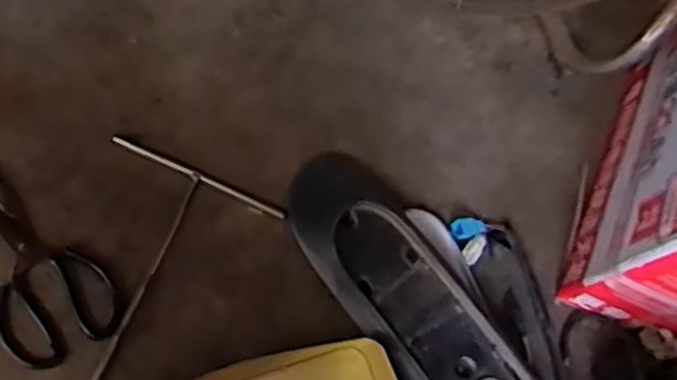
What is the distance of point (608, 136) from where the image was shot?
3.024ft

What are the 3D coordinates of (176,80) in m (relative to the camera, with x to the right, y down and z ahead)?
(-0.182, -0.123, 0.785)

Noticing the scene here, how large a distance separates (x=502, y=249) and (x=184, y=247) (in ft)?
1.135

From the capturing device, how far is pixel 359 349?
2.398 ft

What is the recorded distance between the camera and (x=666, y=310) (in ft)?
2.519

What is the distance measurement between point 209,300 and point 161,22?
13.13 inches

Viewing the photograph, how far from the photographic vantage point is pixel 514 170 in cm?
89.6

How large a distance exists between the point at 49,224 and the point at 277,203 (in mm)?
245

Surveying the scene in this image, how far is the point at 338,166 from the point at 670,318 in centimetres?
34.9

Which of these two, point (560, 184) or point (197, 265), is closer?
point (197, 265)

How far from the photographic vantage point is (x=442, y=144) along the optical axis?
0.850m

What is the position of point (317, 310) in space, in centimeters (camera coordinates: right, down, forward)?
(-2.3, 12.5, 73.0)

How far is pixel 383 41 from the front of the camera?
0.892 metres

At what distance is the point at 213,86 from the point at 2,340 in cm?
36.2

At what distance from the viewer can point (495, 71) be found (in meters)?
0.912

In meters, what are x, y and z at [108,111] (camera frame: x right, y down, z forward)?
(-0.252, -0.088, 0.749)

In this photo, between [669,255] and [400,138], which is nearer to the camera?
[669,255]

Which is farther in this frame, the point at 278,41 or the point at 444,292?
the point at 278,41

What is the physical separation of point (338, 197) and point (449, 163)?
0.156 meters

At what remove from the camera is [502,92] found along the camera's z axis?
0.908m

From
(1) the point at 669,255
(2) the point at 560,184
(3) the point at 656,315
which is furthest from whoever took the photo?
(2) the point at 560,184

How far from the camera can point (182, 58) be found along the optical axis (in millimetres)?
797

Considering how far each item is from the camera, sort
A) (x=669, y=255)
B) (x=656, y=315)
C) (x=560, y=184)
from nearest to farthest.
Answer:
(x=669, y=255)
(x=656, y=315)
(x=560, y=184)
